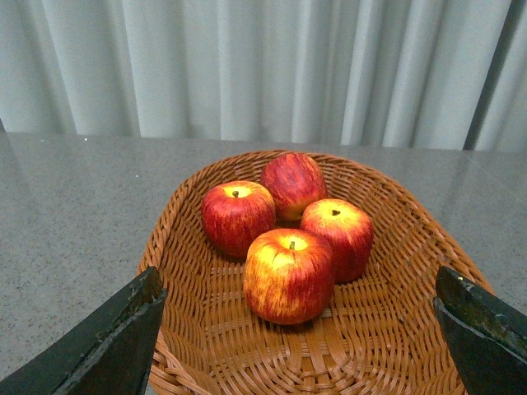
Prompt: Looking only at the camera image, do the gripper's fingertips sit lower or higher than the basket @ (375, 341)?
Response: higher

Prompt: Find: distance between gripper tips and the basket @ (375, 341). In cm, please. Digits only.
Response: 18.1

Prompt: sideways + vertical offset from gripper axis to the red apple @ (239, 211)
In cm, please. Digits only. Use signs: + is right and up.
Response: (-3.0, -8.3)

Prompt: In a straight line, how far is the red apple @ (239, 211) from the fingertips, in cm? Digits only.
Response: 19.2

